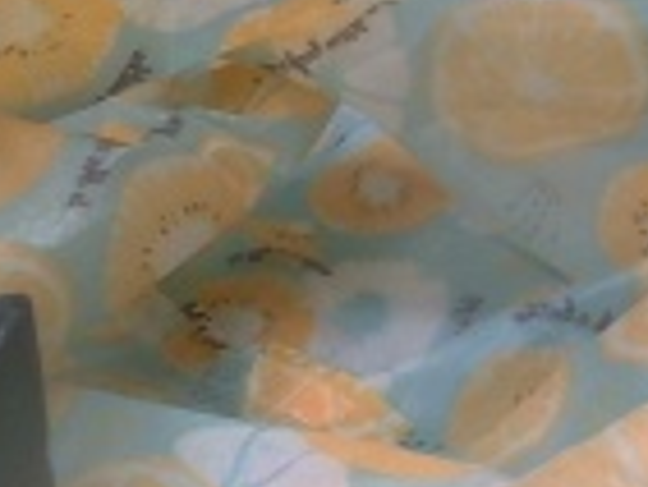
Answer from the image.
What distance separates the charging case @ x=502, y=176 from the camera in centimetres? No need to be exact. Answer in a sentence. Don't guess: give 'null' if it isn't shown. null
